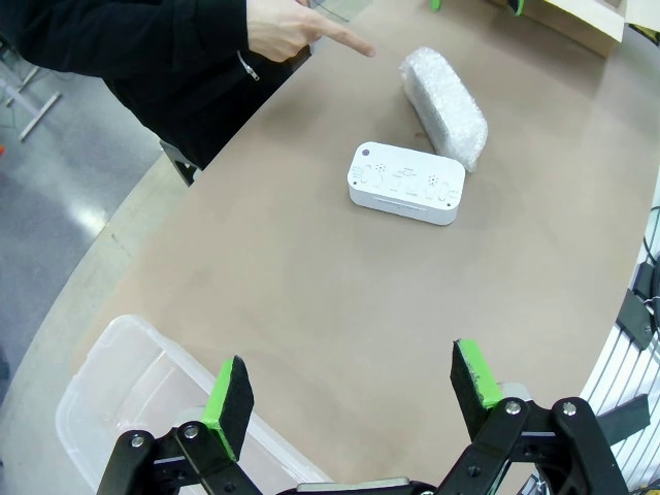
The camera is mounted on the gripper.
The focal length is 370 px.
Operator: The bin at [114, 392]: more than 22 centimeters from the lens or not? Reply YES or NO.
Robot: YES.
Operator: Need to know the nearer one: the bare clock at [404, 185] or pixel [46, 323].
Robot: The bare clock at [404, 185].
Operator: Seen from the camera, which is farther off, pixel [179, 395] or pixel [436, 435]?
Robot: Pixel [179, 395].
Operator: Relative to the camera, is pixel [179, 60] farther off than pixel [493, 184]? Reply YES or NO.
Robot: NO.
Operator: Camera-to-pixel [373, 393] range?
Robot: 40.0 centimeters.
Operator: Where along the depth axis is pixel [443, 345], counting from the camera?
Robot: 40.5 centimeters.
